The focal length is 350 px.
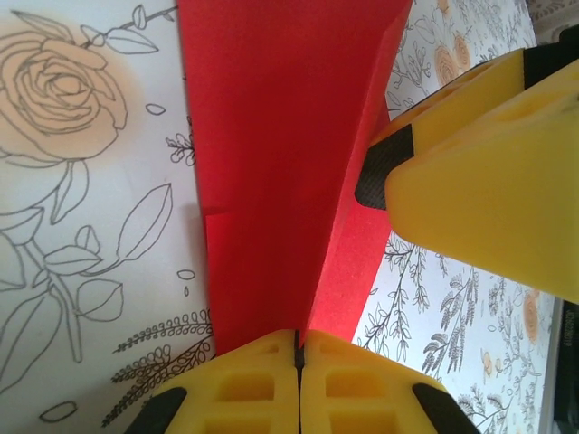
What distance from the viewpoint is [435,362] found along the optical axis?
16.4cm

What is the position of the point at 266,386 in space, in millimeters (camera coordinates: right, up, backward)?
(-5, -33, -69)

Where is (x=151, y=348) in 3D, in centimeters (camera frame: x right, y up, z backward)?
(-3.1, -2.9, -7.7)

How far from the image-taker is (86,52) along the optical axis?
0.247 ft

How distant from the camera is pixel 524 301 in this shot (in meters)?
0.27

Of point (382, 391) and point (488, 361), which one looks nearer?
point (382, 391)

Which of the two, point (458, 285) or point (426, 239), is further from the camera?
point (458, 285)

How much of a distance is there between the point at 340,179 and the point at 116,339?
0.07 meters

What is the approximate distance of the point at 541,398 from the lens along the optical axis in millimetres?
275

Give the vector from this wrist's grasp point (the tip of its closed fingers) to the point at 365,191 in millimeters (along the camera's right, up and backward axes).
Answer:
(21, 43, -18)

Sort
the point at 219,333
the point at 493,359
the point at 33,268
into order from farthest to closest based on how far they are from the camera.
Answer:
the point at 493,359 → the point at 219,333 → the point at 33,268

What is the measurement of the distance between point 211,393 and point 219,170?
5.4 cm

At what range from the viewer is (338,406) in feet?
0.19

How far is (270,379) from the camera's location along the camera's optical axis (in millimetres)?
68

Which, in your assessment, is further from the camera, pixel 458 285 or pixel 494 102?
pixel 458 285

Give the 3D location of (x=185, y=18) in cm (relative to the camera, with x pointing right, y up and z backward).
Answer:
(-2.8, 5.3, -9.2)

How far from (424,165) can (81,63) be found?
0.07 meters

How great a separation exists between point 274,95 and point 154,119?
37mm

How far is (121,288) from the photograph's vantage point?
0.244ft

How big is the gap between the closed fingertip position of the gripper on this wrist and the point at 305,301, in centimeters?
1.2

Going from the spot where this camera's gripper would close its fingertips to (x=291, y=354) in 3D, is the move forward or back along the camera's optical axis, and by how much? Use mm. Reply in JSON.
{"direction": "back", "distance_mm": 19}

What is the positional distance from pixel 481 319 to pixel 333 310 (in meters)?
0.14

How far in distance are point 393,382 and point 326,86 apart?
87 millimetres

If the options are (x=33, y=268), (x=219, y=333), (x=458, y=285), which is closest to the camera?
(x=33, y=268)

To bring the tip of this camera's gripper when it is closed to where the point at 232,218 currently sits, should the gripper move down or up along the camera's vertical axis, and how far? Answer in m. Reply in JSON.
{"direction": "up", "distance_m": 0.034}

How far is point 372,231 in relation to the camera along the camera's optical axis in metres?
0.13

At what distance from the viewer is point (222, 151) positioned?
0.09 metres
